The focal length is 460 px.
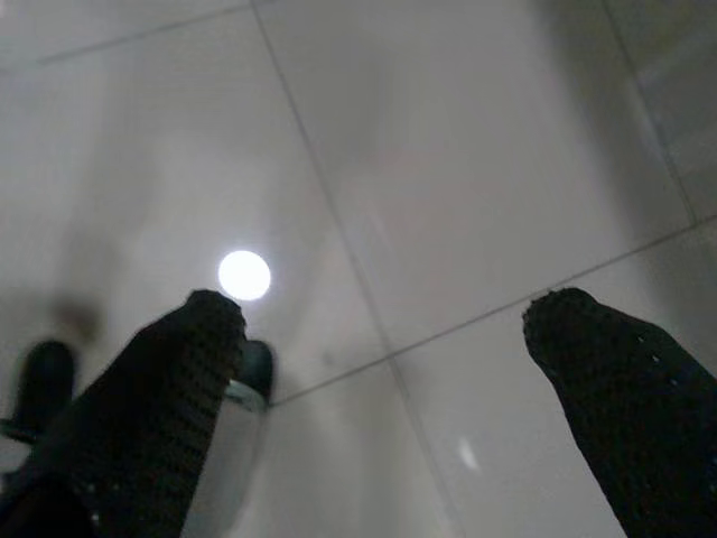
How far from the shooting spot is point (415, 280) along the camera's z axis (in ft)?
2.192

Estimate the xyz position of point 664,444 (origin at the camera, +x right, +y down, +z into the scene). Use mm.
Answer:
(43, 25, 64)

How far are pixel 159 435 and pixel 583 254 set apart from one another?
769mm

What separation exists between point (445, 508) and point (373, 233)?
40.4 centimetres

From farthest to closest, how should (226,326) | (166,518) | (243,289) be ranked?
(243,289) → (226,326) → (166,518)

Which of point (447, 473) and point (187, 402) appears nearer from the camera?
point (187, 402)

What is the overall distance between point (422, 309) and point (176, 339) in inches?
23.80

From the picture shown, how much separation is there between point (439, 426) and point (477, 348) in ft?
0.412

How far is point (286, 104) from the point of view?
65.9cm

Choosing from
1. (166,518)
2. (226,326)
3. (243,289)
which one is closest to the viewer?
(166,518)

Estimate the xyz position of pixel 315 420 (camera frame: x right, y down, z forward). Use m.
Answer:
(-0.055, 0.218, 0.633)

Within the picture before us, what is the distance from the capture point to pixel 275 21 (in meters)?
0.669

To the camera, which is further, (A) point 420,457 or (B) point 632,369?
(A) point 420,457

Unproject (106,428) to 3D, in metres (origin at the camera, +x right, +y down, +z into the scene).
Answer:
(-0.033, 0.022, 0.061)

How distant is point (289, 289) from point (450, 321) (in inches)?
9.42

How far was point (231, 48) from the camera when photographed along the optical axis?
2.156ft

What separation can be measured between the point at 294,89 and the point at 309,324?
1.116 feet

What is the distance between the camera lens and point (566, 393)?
0.284ft

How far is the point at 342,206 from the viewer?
0.659 m

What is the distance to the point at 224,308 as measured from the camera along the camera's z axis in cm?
9.6

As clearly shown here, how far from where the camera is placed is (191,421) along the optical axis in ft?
0.253

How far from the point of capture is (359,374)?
2.119 ft

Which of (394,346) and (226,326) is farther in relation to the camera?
(394,346)
